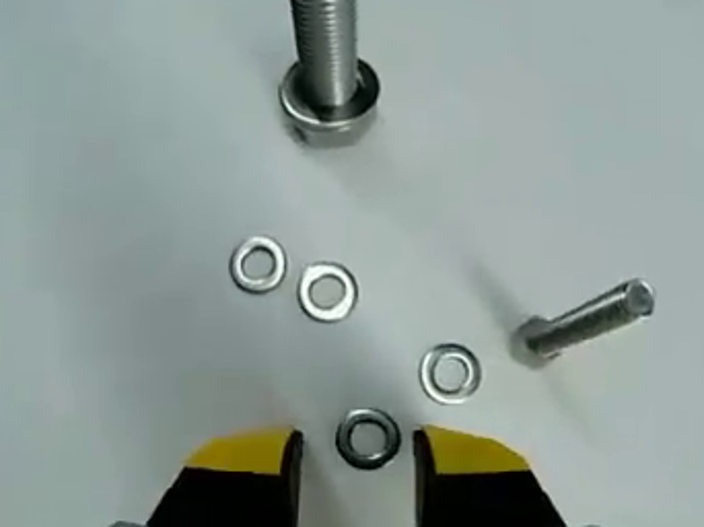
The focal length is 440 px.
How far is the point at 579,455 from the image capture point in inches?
4.68

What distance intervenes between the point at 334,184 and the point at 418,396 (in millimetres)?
76

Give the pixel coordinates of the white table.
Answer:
[680,13]

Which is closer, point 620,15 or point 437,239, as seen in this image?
point 437,239

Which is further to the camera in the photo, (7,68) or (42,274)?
(7,68)

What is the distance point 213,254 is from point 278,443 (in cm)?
7.0

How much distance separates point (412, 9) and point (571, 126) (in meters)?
0.093

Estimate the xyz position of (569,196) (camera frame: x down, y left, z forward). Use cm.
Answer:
(-2.4, -8.2, 14.9)

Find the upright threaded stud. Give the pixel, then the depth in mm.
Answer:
(326,52), 120 mm

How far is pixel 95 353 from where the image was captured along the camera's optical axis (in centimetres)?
13.0

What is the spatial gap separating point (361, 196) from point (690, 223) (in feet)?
0.469

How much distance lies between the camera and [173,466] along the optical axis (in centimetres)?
11.9

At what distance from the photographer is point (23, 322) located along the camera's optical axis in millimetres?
133

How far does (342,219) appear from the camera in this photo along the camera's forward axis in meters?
0.146

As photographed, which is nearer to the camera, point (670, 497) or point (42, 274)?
point (670, 497)

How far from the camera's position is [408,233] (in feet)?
0.472

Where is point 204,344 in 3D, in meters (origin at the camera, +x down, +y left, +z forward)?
(0.026, 0.047, 0.132)

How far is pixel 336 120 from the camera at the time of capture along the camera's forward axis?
0.469 feet

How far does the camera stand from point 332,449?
0.400 feet

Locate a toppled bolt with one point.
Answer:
(585, 322)
